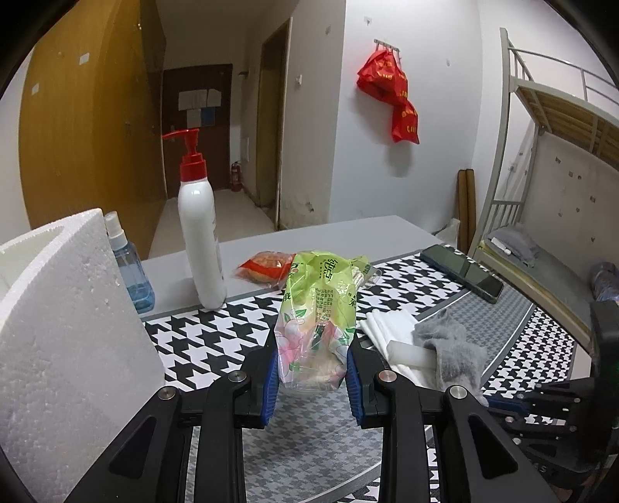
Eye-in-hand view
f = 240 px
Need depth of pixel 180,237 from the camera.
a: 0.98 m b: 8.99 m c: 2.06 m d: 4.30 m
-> c: 2.06 m
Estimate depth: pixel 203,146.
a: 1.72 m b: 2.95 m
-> b: 2.95 m
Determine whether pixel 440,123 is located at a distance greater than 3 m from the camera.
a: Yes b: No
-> b: No
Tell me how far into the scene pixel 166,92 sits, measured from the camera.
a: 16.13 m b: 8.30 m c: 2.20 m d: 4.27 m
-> c: 2.20 m
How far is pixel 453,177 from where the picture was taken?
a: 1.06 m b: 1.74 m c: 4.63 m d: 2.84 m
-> b: 1.74 m
